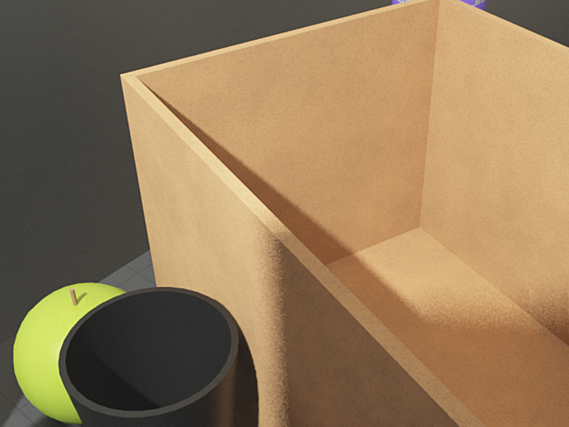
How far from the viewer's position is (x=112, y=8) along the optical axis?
262.3cm

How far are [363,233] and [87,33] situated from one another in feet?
7.037

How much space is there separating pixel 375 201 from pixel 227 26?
2.059 m

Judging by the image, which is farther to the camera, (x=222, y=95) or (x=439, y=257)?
(x=439, y=257)

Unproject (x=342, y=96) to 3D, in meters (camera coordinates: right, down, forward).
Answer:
(0.034, -0.068, 0.441)

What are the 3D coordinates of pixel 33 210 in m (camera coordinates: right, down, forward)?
(-0.545, -0.007, 1.638)

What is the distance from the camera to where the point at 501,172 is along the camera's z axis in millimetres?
443

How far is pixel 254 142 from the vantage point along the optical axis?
1.394ft

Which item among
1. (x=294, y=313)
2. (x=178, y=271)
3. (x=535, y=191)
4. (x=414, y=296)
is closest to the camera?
(x=294, y=313)

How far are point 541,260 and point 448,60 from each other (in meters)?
0.130

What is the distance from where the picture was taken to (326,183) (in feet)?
1.539

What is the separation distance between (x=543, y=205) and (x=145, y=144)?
0.220 metres

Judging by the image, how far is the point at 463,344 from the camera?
1.457ft

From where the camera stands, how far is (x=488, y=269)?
19.04 inches

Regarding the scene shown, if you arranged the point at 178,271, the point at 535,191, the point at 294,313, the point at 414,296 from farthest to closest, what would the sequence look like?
the point at 414,296, the point at 535,191, the point at 178,271, the point at 294,313

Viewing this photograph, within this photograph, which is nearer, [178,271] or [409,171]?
[178,271]

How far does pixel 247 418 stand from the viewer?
1.201 feet

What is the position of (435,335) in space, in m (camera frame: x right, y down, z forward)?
(0.090, 0.073, 0.450)

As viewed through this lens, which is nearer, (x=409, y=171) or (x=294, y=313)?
(x=294, y=313)

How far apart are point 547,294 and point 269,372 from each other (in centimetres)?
20.6

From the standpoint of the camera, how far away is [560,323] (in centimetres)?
44.0

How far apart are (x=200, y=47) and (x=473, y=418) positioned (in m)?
2.228

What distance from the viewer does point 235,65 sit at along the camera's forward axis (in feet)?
1.290
